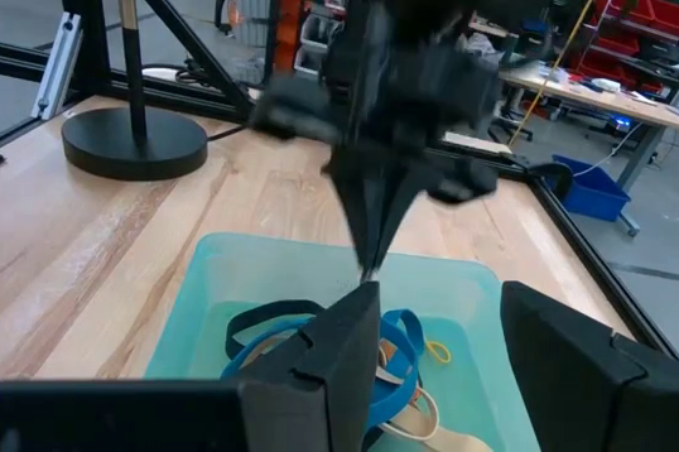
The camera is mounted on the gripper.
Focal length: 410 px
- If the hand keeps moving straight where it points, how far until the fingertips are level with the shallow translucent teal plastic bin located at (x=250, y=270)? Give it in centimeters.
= 21.3
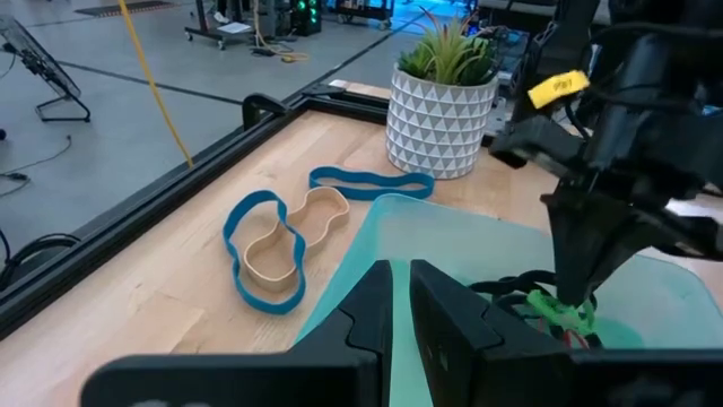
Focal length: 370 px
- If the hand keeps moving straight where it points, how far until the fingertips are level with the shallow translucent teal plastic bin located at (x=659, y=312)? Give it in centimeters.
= 15.0
